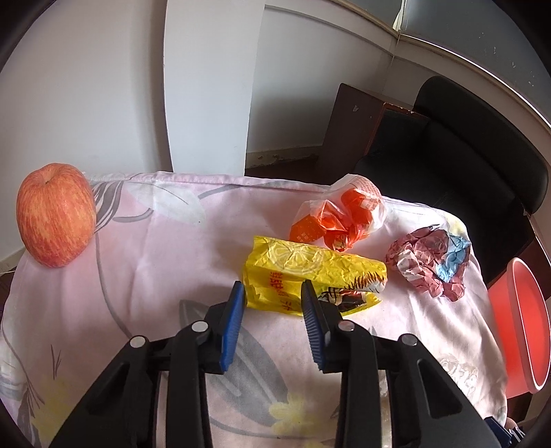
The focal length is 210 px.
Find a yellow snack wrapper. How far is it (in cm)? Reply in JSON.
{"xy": [345, 280], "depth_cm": 12.1}
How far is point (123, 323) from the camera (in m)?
0.101
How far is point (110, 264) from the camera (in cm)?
12.4
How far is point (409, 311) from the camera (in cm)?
13.7
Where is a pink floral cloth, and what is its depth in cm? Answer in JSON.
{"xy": [167, 252], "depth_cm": 13.9}
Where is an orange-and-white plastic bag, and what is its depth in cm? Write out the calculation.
Pixel: (351, 210)
Endpoints: (323, 197), (353, 244)
Apparent size = sqrt((353 - 323)^2 + (244 - 197)^2) = 56 px
Real size: about 3.5 cm
Distance from the camera = focal length * real size / apparent size = 210 * 3.5 / 56 = 13.1 cm
